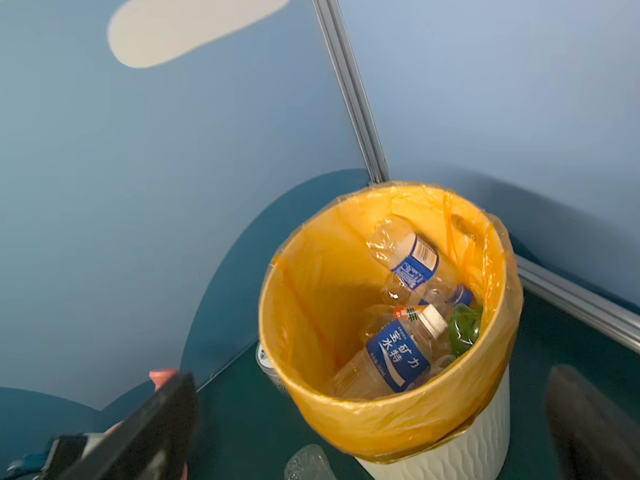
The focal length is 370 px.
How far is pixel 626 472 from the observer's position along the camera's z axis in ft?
0.229

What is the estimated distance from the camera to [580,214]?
18.11 inches

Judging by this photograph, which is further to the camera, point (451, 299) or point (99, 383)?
point (99, 383)

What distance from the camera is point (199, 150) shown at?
59.0cm

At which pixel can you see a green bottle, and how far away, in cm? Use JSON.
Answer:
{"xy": [464, 327], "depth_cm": 37.7}

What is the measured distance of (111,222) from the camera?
578 mm

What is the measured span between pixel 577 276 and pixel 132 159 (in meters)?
0.681

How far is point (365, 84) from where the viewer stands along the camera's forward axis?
2.207 feet

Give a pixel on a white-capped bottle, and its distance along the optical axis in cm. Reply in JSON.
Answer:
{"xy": [398, 361], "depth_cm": 38.6}

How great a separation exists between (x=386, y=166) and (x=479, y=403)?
21.77 inches

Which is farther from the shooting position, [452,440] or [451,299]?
[451,299]

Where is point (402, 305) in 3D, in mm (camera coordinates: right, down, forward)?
(108, 74, 470)

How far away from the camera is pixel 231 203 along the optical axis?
0.654 meters

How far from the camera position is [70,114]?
49.3 centimetres

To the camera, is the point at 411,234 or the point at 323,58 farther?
the point at 323,58

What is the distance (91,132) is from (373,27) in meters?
0.438

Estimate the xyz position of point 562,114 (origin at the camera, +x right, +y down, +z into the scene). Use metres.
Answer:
(0.283, -0.136, 0.388)

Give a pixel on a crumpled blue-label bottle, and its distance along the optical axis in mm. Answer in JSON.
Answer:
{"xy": [411, 264], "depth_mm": 441}

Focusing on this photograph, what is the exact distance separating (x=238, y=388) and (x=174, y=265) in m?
0.240

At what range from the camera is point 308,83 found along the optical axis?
0.629 metres
